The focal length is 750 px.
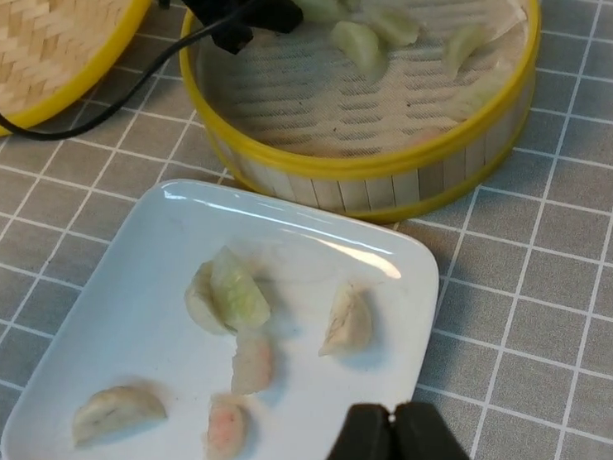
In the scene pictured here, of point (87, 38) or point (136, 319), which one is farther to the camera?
point (87, 38)

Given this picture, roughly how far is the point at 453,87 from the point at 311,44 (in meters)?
0.123

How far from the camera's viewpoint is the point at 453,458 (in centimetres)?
9.3

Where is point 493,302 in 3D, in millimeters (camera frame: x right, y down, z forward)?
(125, 48, 491)

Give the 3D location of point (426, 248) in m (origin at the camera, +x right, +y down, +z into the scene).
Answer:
(0.079, 0.012, 0.488)

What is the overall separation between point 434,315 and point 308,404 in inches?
4.04

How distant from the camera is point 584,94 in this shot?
0.563m

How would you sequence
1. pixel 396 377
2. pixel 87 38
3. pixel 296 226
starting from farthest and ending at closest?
pixel 87 38, pixel 296 226, pixel 396 377

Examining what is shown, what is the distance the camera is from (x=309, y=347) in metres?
0.495

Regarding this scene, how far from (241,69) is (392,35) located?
4.81 inches

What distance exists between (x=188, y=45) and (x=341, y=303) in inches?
8.46

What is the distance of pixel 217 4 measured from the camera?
1.747 feet

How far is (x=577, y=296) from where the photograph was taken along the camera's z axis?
1.577 ft

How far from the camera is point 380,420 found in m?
0.105

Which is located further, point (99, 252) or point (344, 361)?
point (99, 252)

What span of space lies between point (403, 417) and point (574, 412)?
1.238ft

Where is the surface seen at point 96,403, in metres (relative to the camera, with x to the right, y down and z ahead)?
(-0.131, 0.109, 0.479)

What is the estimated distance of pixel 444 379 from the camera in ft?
1.546

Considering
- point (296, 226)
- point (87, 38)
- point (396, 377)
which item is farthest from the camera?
point (87, 38)

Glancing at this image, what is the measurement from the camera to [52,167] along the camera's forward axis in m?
0.635

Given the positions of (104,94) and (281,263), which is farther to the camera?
(104,94)

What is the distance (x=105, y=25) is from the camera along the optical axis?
64.0 cm

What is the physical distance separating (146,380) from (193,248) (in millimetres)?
101
